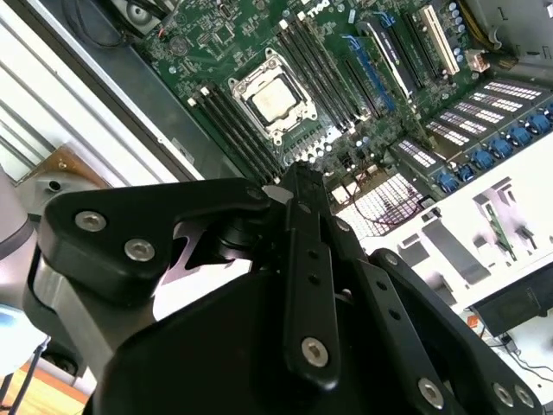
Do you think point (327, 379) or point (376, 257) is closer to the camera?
Point (327, 379).
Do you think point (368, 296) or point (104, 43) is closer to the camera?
Point (368, 296).
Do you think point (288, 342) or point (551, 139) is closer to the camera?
Point (288, 342).
